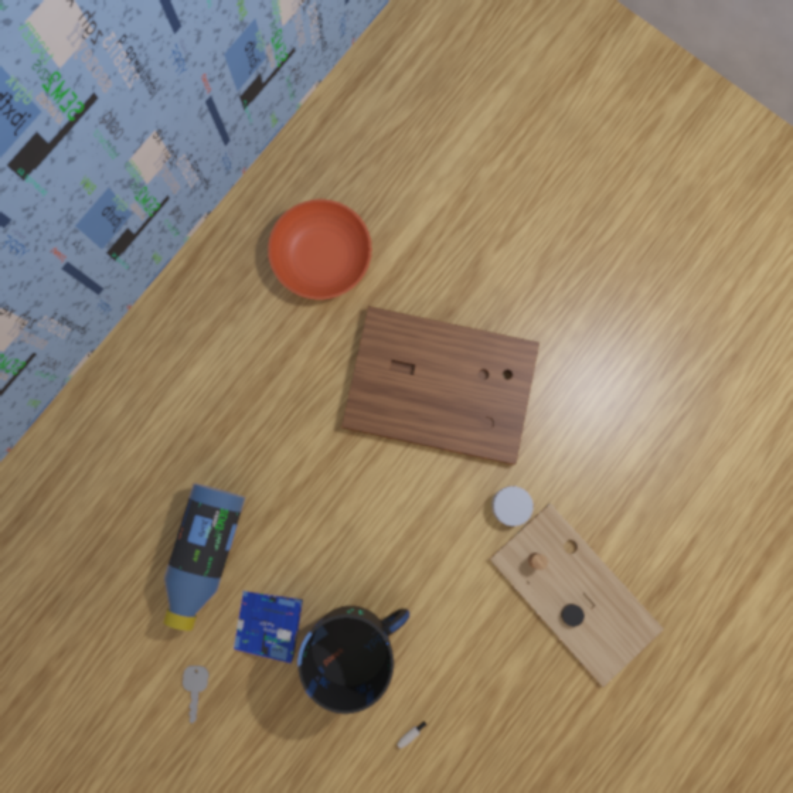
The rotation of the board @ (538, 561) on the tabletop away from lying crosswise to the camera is 48°.
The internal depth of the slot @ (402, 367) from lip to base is 0.01 m.
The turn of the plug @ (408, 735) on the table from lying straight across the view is 40°.
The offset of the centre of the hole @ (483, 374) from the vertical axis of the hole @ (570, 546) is 0.20 m.
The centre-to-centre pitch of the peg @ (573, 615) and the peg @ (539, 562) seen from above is 0.07 m.
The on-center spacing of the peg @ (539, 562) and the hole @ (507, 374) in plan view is 0.19 m.
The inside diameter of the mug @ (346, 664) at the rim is 0.08 m.
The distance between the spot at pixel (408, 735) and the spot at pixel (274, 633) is 0.17 m.
